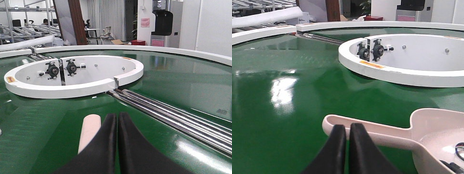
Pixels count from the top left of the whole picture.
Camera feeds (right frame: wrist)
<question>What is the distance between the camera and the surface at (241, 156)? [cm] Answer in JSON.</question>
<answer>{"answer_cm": 37.2}</answer>
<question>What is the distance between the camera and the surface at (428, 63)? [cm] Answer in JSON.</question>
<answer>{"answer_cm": 113.8}</answer>
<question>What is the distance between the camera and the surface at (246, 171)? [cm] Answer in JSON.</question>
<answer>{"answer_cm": 34.1}</answer>
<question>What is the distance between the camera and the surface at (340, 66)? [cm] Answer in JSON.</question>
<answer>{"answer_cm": 79.4}</answer>
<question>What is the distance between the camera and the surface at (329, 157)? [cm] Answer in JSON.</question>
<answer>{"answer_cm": 8.7}</answer>
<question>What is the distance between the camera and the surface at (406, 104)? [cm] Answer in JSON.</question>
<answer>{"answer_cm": 53.9}</answer>
